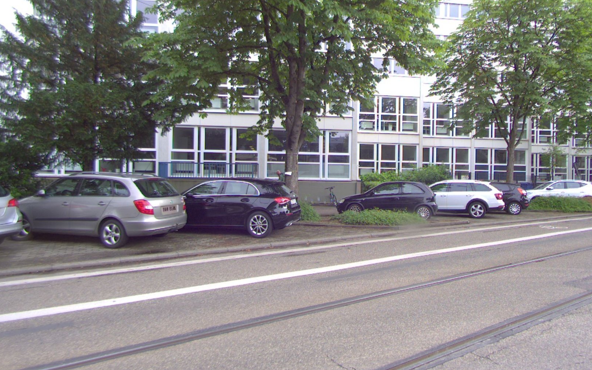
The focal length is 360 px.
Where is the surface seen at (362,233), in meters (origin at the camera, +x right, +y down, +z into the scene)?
(1.79, 1.24, 9.59)

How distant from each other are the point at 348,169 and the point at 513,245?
14.4m

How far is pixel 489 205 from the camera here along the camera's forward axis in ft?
46.4

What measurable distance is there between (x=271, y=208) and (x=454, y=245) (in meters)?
4.28

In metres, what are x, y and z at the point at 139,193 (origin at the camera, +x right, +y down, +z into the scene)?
(-3.23, 0.16, 7.72)

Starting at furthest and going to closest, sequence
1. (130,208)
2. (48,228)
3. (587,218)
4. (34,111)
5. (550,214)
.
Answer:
(550,214) → (587,218) → (34,111) → (48,228) → (130,208)

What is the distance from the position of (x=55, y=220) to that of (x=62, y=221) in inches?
6.1

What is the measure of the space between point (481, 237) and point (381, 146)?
1031 inches

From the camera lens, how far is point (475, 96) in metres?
17.6

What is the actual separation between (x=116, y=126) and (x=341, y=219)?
7836mm

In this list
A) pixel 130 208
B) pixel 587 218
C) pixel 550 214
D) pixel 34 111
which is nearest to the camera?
pixel 130 208

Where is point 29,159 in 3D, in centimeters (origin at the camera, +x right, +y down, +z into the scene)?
(-910, -85, 1293)

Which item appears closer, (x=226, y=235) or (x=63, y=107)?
(x=226, y=235)

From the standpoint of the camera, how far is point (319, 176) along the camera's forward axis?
21502 millimetres

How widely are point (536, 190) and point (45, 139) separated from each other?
75.9 ft

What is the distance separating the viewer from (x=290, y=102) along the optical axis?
12095 millimetres

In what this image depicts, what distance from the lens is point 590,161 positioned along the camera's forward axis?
127 ft

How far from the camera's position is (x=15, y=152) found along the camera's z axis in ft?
39.3

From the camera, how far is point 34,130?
1117 cm

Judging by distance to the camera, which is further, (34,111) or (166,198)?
(34,111)

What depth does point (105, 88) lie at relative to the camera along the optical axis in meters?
12.9

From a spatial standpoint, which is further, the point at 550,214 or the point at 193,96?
the point at 550,214

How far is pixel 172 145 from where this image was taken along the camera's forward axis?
71.1 feet
